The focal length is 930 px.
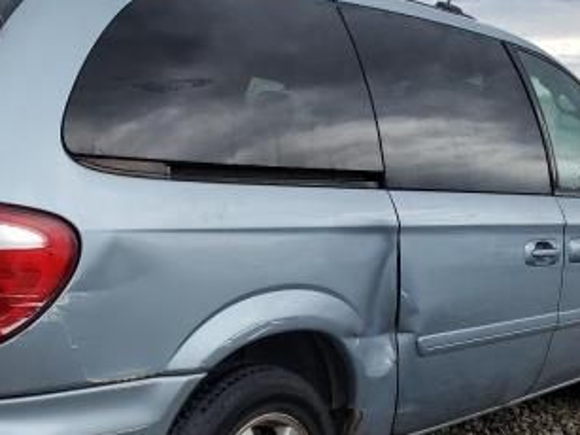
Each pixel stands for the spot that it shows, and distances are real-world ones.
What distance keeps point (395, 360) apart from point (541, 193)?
107 cm

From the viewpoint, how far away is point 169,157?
227cm

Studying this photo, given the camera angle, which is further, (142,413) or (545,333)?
(545,333)

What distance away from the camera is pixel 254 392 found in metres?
2.40

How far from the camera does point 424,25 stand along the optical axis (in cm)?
333

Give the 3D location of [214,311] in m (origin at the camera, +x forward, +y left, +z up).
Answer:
(2.29, 0.19, -0.23)

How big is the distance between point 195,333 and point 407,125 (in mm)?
1126

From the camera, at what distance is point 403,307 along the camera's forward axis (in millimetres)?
2864

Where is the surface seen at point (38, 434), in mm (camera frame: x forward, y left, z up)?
(1957, 548, -473)

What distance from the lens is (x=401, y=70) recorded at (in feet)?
10.1

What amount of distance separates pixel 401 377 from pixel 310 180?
725 millimetres

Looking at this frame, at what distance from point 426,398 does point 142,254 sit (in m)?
1.33

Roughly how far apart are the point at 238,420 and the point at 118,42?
1.00 metres

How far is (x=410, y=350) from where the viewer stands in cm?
292

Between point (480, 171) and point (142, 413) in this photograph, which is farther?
point (480, 171)

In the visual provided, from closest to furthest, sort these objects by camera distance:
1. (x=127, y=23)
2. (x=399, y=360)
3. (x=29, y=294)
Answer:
(x=29, y=294) → (x=127, y=23) → (x=399, y=360)

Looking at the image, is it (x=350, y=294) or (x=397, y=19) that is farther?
(x=397, y=19)

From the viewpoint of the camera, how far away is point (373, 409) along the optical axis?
9.36 ft

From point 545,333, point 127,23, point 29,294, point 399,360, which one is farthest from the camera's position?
point 545,333

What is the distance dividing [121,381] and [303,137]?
91 cm

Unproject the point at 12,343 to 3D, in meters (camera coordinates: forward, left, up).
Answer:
(1.91, 0.59, -0.27)

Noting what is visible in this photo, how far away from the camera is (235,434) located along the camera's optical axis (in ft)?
7.86

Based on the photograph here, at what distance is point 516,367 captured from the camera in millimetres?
3480
